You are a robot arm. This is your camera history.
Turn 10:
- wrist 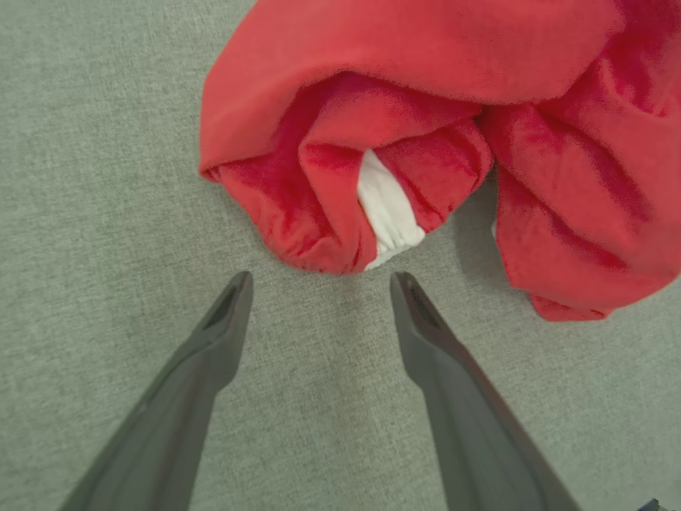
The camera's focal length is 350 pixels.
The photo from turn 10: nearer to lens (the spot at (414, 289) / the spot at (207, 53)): spot at (414, 289)
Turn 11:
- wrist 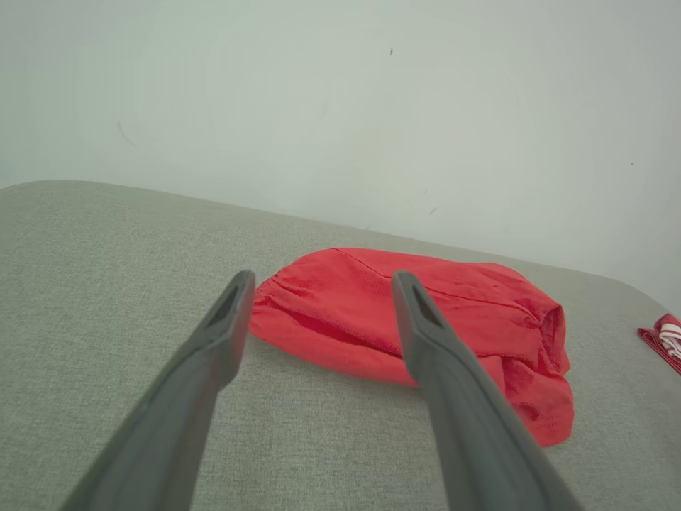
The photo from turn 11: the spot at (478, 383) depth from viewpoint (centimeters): 7
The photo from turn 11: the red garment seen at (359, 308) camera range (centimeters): 27
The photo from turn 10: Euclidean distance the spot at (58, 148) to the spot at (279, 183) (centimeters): 8
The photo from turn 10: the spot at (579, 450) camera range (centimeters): 15
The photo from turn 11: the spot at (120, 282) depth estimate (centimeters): 27
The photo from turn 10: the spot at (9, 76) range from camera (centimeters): 12
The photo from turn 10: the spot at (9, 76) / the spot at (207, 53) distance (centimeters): 7
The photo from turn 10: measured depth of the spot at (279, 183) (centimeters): 10
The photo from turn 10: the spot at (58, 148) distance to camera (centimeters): 11
